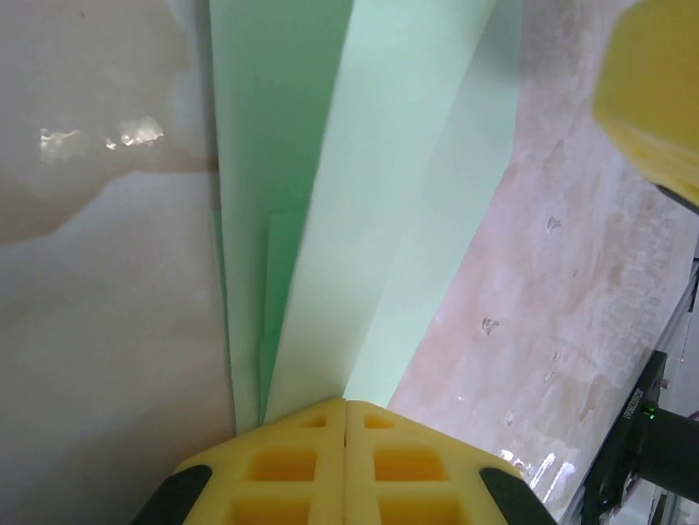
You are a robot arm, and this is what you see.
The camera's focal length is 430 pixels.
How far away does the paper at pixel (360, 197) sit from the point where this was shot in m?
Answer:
0.087m.
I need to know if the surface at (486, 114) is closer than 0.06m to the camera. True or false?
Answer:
False.
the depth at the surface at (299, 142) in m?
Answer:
0.073m.
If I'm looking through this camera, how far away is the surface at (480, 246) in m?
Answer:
0.127m.
